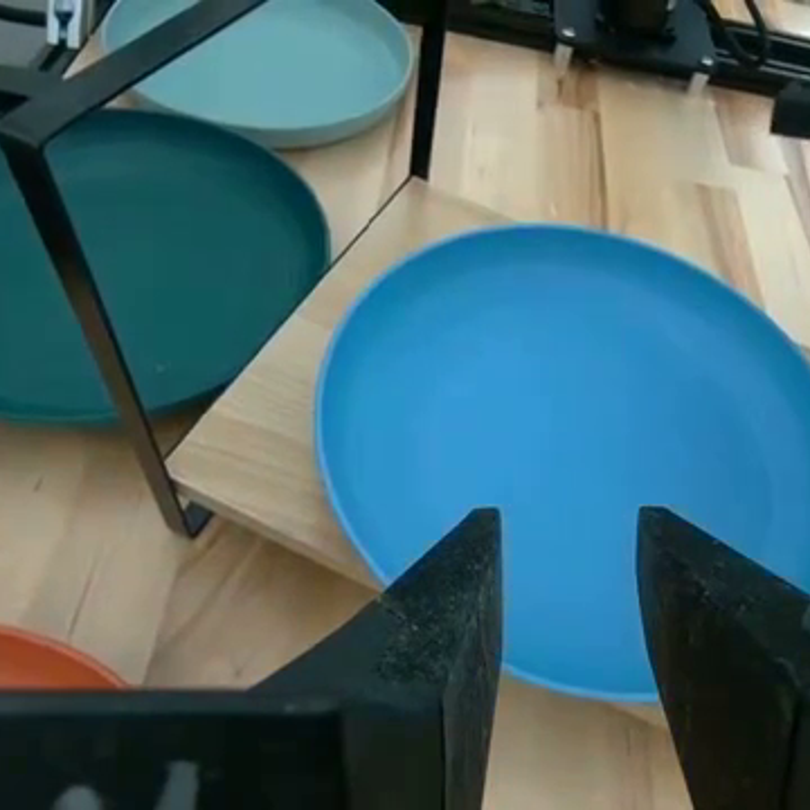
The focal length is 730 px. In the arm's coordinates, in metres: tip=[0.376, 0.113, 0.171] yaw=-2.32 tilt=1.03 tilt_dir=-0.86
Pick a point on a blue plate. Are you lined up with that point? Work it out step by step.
Blue plate: at (579, 428)
Where the gripper would land, going straight down: (446, 776)
Offset right in the picture ≈ 0.040 m
Offset up in the picture ≈ 0.117 m
Picture right, in the arm's axes = (cos(yaw), sin(yaw)) = (cos(-2.32), sin(-2.32)) = (-0.681, -0.732)
Picture up, in the arm's axes = (-sin(yaw), cos(yaw)) = (0.732, -0.681)
Move = offset right × picture right + offset up × picture up = 0.040 × (-0.681, -0.732) + 0.117 × (0.732, -0.681) = (0.058, -0.109) m
Goal = tip + move = (0.376, 0.113) + (0.058, -0.109) = (0.434, 0.004) m
Distance to move = √(0.058² + (-0.109)²) = 0.123 m
Lined up (within 0.02 m)? 0.123 ≥ 0.02, so no
